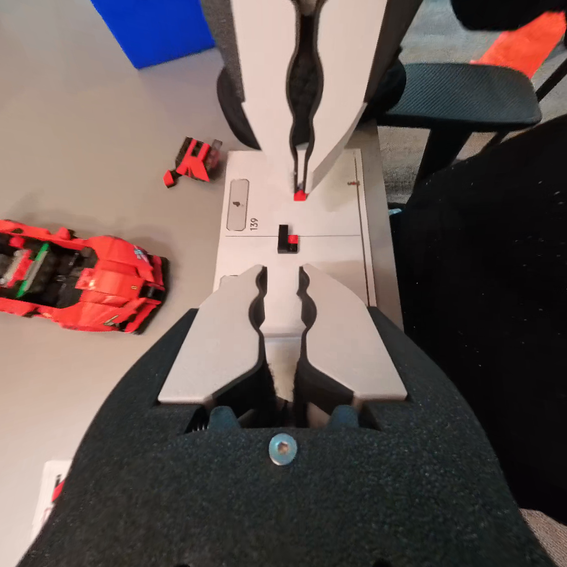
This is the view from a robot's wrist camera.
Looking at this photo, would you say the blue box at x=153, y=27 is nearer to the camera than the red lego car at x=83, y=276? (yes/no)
No.
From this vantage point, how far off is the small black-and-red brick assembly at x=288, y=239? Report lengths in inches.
Around 7.8 in.
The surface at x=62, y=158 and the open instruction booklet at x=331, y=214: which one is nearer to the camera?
The open instruction booklet at x=331, y=214.
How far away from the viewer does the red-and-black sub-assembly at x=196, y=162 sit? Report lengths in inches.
Around 8.2 in.
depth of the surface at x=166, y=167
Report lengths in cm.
Around 23.0 cm.
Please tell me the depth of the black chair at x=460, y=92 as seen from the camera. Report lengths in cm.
Around 28.6 cm.
